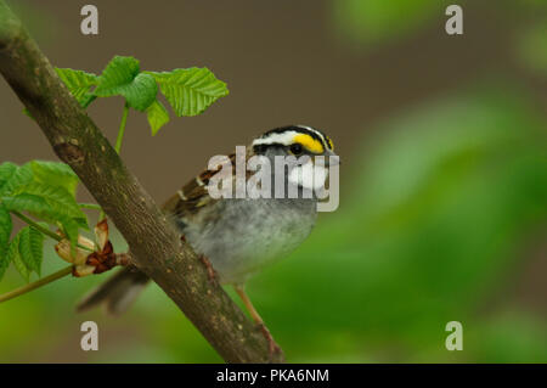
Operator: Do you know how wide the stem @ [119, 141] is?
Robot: 0.1 in
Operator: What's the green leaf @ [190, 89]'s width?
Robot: 0.7 in
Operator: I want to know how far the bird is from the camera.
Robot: 22.8 in
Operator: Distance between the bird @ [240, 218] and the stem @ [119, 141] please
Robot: 6.2 in
